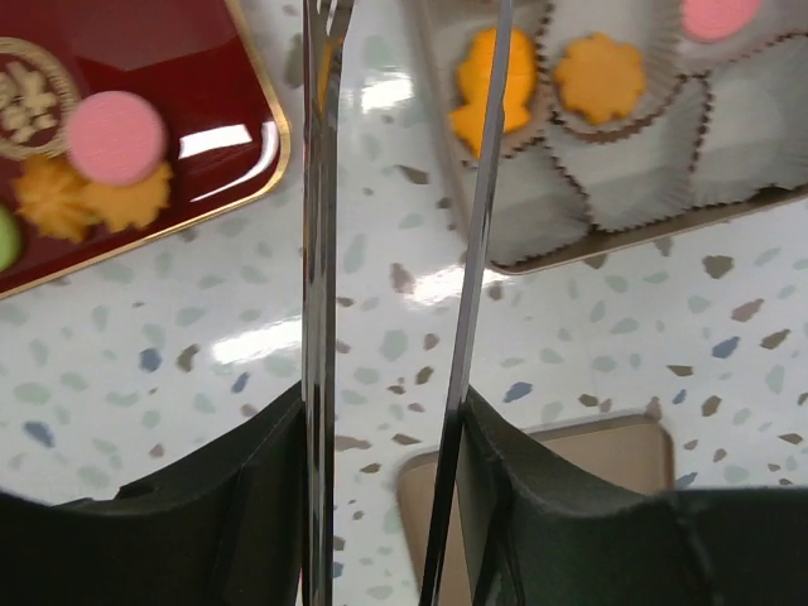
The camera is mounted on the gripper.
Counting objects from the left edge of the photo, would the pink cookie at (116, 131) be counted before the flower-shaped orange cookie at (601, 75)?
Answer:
yes
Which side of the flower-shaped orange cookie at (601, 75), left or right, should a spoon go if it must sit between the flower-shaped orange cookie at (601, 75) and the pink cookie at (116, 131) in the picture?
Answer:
left
